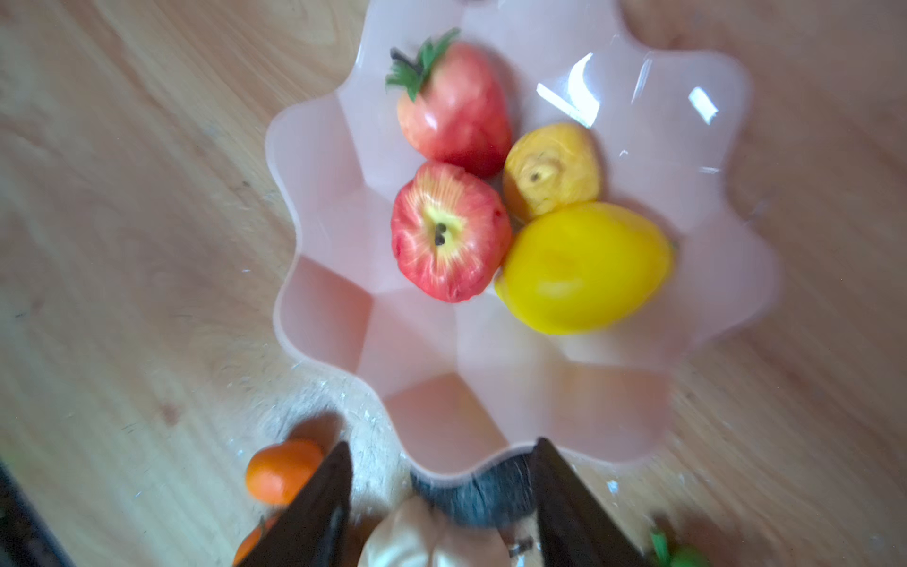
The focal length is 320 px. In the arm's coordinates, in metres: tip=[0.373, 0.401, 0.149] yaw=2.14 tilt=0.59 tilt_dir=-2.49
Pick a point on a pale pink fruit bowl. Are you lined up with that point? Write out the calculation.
Pale pink fruit bowl: pixel (480, 384)
Spot straight below the gripper: (454, 391)
Offset right in the image: about 0.015 m
Offset up in the image: about 0.002 m
Image right, in the arm's axes = (cos(yaw), sin(yaw)) = (cos(2.14), sin(2.14)) = (-0.539, 0.842)
Image up, in the arm's axes = (-sin(yaw), cos(yaw)) = (-0.842, -0.539)
Move = offset right * image right + offset up * image up = 0.015 * (-0.539, 0.842) + 0.002 * (-0.842, -0.539) = (-0.010, 0.012) m
Goal = tip + move = (0.373, 0.401) + (-0.010, 0.012) = (0.363, 0.413) m
Length of the move = sqrt((-0.010)^2 + 0.012^2) = 0.016 m
Lined up (within 0.02 m)? 0.016 < 0.02, so yes
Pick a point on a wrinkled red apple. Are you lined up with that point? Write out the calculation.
Wrinkled red apple: pixel (449, 221)
Spot straight below the gripper: (454, 391)
Offset right in the image: about -0.002 m
Offset up in the image: about 0.082 m
Image right, in the arm's axes = (cos(yaw), sin(yaw)) = (cos(2.14), sin(2.14)) = (-0.539, 0.842)
Image up, in the arm's axes = (-sin(yaw), cos(yaw)) = (-0.842, -0.539)
Move = offset right * image right + offset up * image up = -0.002 * (-0.539, 0.842) + 0.082 * (-0.842, -0.539) = (-0.068, -0.046) m
Goal = tip + move = (0.373, 0.401) + (-0.068, -0.046) = (0.305, 0.355) m
Length of the move = sqrt((-0.068)^2 + (-0.046)^2) = 0.082 m
Lined up (within 0.02 m)? 0.082 >= 0.02, so no
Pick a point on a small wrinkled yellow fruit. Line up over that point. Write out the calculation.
Small wrinkled yellow fruit: pixel (552, 178)
Spot straight below the gripper: (454, 391)
Offset right in the image: about 0.052 m
Offset up in the image: about 0.107 m
Image right, in the arm's axes = (cos(yaw), sin(yaw)) = (cos(2.14), sin(2.14)) = (-0.539, 0.842)
Image up, in the arm's axes = (-sin(yaw), cos(yaw)) = (-0.842, -0.539)
Move = offset right * image right + offset up * image up = 0.052 * (-0.539, 0.842) + 0.107 * (-0.842, -0.539) = (-0.118, -0.014) m
Goal = tip + move = (0.373, 0.401) + (-0.118, -0.014) = (0.255, 0.387) m
Length of the move = sqrt((-0.118)^2 + (-0.014)^2) = 0.119 m
Lined up to begin with (within 0.02 m)? 0.119 >= 0.02, so no
